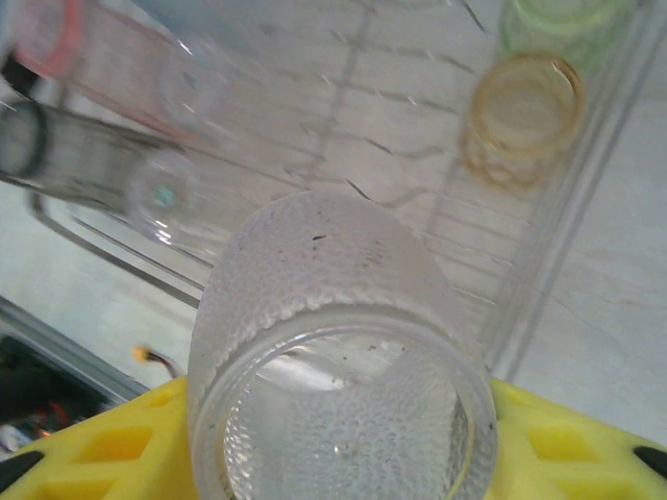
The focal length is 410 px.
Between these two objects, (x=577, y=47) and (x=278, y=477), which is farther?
(x=577, y=47)

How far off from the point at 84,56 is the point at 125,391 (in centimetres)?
34.5

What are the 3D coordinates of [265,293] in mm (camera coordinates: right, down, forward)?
(-11, 7, 70)

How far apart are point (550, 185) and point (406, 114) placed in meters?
0.125

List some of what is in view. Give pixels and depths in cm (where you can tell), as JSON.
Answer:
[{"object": "clear textured cup", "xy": [345, 344]}, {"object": "yellowish cup", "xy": [521, 115], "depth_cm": 21.1}]

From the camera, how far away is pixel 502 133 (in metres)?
0.213

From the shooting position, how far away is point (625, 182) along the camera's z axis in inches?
10.96

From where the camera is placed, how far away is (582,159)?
0.289 metres

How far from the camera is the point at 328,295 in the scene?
64 mm

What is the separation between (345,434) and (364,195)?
290mm

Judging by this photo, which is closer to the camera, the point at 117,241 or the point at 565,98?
the point at 565,98

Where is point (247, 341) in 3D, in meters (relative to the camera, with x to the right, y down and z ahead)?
(-0.013, 0.014, 0.064)

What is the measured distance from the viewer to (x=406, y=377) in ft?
0.243

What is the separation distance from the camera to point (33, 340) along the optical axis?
51.6 cm

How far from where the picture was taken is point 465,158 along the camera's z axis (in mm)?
320

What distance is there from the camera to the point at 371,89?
352 mm

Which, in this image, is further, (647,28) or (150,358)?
(150,358)

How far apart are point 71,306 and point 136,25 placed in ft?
1.145
